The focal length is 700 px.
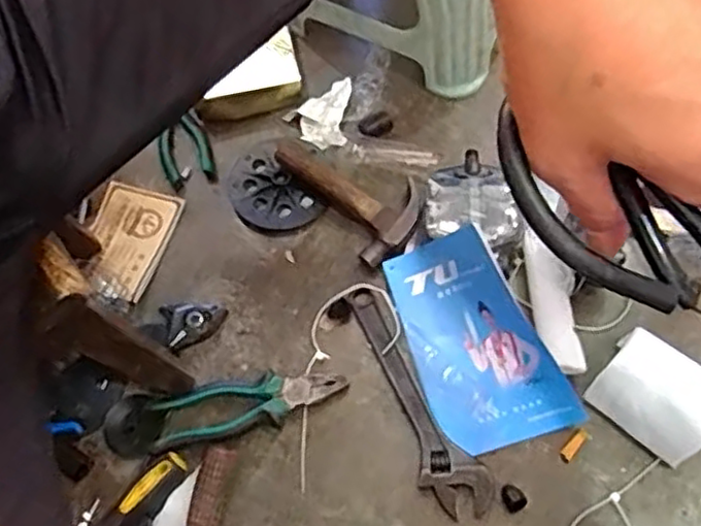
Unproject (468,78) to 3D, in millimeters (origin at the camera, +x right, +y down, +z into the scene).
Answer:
(137, -214, 811)

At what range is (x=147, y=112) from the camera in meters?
0.457

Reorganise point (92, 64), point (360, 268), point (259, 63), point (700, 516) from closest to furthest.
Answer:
point (92, 64)
point (700, 516)
point (360, 268)
point (259, 63)

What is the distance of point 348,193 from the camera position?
740 millimetres

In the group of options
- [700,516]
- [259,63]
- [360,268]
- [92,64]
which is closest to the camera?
[92,64]

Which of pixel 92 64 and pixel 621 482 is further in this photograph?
pixel 621 482

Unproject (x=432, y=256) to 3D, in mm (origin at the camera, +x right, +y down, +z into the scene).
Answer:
(81, -7, 689)

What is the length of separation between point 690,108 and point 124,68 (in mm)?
353

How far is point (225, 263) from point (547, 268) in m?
0.336

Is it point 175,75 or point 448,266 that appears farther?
point 448,266

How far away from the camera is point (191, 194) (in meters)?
0.795

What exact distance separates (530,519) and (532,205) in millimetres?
452

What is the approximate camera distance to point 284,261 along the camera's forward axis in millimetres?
752

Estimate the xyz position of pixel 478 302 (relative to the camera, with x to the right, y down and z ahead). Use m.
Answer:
(0.123, 0.038, 0.668)

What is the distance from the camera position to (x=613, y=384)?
61.7cm

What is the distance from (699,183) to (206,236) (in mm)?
609

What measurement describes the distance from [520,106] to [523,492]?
47.5 centimetres

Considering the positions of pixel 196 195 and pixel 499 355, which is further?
pixel 196 195

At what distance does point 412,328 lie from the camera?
0.691 m

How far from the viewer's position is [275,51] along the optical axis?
3.389ft

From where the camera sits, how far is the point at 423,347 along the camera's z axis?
2.242 ft

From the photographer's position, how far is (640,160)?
0.230 metres

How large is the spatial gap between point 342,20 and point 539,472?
53.3 centimetres
